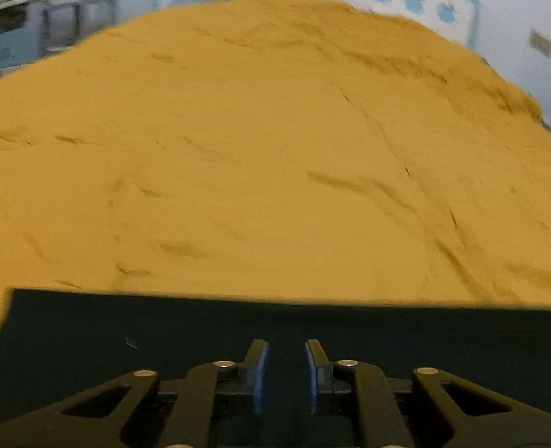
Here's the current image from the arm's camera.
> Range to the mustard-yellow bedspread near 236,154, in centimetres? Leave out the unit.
47.5
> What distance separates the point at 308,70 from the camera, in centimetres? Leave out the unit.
90.0
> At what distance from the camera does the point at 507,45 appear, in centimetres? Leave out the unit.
157.4
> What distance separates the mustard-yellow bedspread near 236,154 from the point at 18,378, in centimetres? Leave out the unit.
36.8
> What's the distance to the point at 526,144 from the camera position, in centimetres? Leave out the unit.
77.9
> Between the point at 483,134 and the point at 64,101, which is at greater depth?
point at 483,134
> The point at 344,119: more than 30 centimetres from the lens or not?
Yes.
